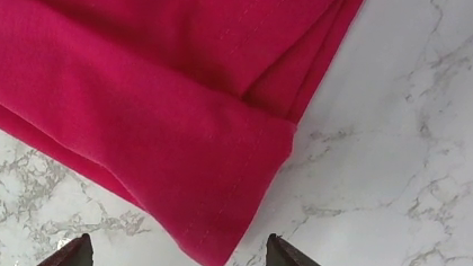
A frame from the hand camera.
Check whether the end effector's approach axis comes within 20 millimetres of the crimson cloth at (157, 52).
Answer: no
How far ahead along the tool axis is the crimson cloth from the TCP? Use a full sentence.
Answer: Measured along the approach axis, the fingertips are short of the crimson cloth by 67 millimetres.
